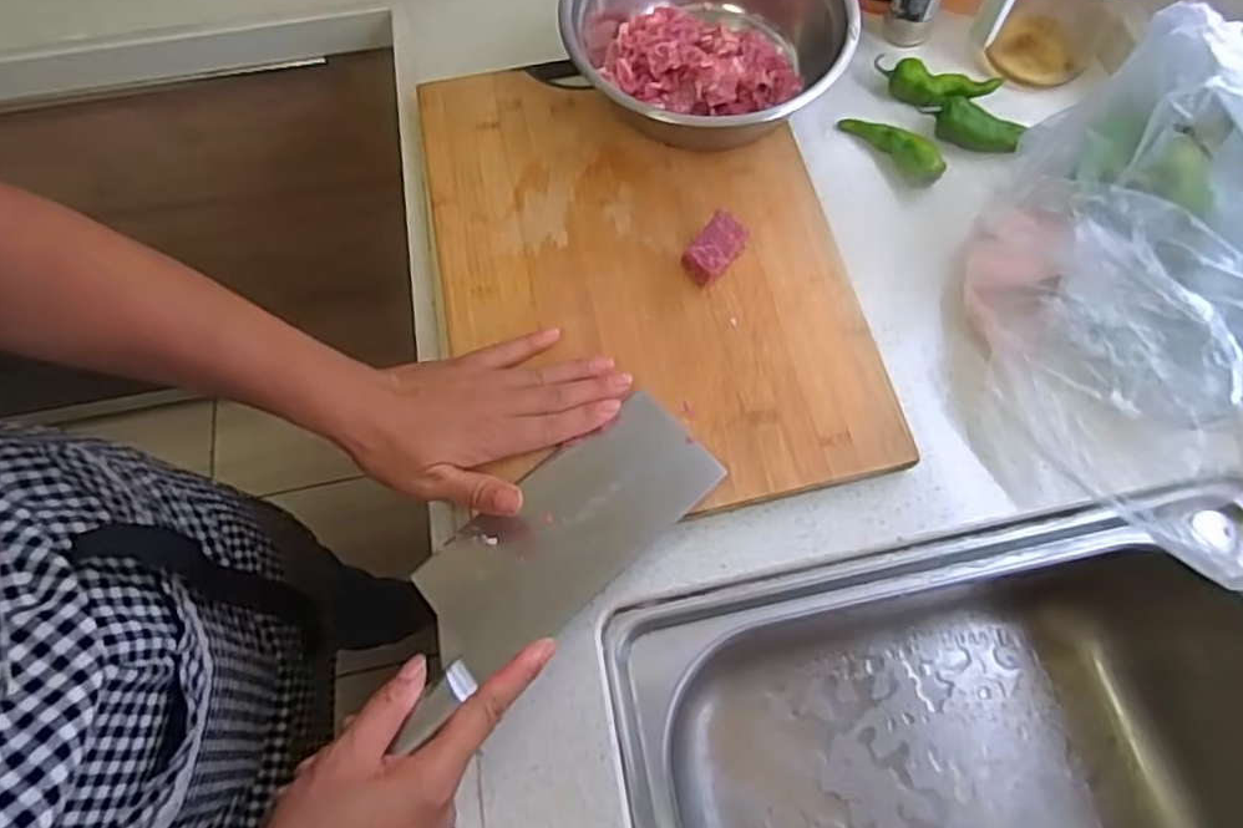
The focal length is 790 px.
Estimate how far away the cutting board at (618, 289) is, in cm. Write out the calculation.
Edge pixels: (420, 87), (915, 462)
True span ≈ 43.4 cm
Span in the image = √((915 − 420)² + (462 − 87)²) = 621 px
Depth = focal length × true span / span in the image = 790 × 43.4 / 621 = 55.2 cm
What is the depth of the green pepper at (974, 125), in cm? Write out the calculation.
Edge pixels: (937, 110), (1016, 150)
True span ≈ 6.9 cm
Span in the image = √((1016 − 937)² + (150 − 110)²) = 89 px
Depth = focal length × true span / span in the image = 790 × 6.9 / 89 = 61.2 cm
